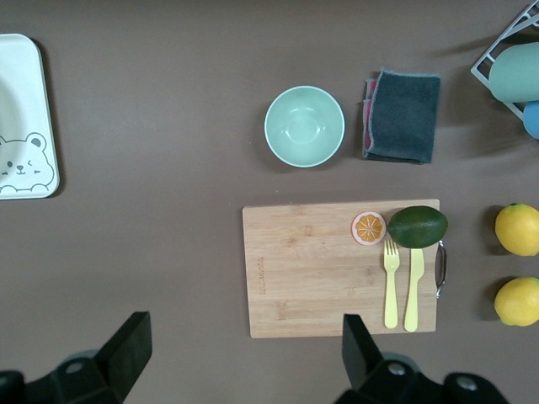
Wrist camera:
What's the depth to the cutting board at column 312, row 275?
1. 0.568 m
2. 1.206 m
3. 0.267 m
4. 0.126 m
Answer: 1
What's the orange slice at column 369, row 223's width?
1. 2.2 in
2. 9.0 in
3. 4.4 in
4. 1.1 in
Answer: 1
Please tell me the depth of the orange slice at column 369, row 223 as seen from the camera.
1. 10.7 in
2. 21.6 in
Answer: 2
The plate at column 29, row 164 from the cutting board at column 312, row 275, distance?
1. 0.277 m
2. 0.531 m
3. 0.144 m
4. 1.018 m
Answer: 2
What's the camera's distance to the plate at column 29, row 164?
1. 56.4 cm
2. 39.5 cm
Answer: 1
